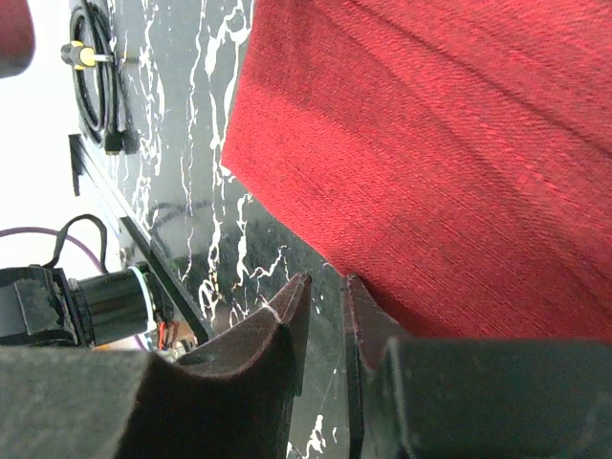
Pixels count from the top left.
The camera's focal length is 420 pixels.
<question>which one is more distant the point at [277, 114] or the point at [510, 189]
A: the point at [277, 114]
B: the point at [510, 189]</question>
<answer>A</answer>
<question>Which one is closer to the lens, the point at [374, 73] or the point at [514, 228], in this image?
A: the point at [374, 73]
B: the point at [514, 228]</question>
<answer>B</answer>
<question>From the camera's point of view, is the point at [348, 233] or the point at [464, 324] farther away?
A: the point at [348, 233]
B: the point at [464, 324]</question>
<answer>A</answer>
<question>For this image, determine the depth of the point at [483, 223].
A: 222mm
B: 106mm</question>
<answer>B</answer>
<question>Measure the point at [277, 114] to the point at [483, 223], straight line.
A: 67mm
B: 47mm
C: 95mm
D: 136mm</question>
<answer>C</answer>
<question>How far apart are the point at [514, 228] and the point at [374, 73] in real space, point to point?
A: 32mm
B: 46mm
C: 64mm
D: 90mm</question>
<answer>C</answer>
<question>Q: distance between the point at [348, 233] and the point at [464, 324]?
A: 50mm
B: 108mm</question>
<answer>A</answer>
